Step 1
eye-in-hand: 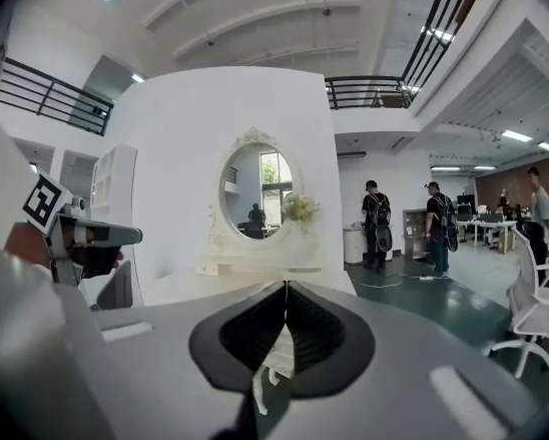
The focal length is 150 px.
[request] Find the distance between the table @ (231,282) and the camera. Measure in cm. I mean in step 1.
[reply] 80.9
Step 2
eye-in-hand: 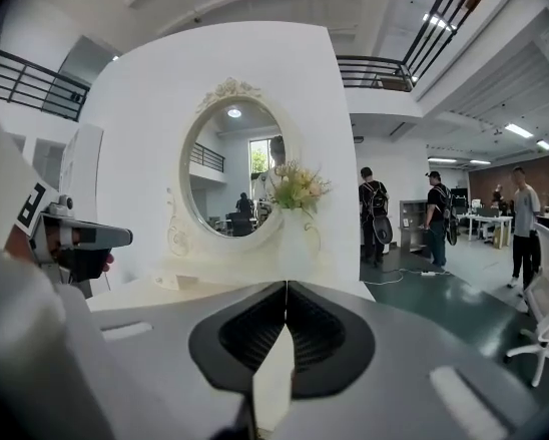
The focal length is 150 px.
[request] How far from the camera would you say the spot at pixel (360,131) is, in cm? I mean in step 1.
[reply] 223.9
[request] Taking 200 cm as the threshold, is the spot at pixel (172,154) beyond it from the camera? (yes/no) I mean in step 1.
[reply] No.
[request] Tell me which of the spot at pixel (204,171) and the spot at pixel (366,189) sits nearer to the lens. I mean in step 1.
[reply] spot at pixel (204,171)
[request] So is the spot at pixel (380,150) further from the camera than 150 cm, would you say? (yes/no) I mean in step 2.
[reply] Yes.
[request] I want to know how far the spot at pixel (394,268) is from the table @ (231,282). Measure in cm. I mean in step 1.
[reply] 350.2
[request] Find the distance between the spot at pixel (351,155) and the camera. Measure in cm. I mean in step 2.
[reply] 49.9
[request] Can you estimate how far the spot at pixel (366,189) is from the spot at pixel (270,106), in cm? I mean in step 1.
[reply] 307.7
